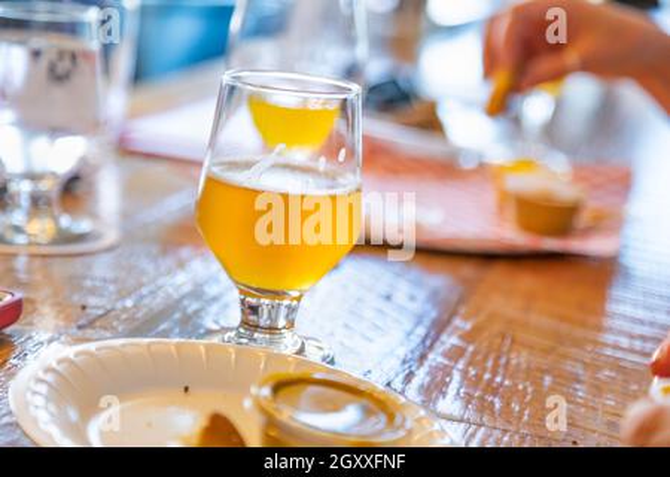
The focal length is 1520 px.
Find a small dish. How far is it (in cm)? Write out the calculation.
Pixel: (157, 392)
Edge pixels: (9, 392), (442, 428)
Apparent size = sqrt((442 - 9)**2 + (428 - 392)**2) = 434 px
True size ~ 16.7 cm
Depth = focal length * true size / apparent size = 1520 * 16.7 / 434 = 58.5 cm
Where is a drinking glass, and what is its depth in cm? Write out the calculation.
Pixel: (280, 196)
Edge pixels: (271, 348), (289, 73)
Apparent size = sqrt((289 - 271)**2 + (348 - 73)**2) = 276 px
True size ~ 12.1 cm
Depth = focal length * true size / apparent size = 1520 * 12.1 / 276 = 66.6 cm
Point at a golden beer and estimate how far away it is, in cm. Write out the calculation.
Pixel: (277, 222)
Edge pixels: (197, 216), (359, 228)
Apparent size = sqrt((359 - 197)**2 + (228 - 216)**2) = 162 px
True size ~ 7.1 cm
Depth = focal length * true size / apparent size = 1520 * 7.1 / 162 = 66.6 cm
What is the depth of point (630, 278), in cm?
92.1
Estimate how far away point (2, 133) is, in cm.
79.5
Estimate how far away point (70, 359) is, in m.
0.585
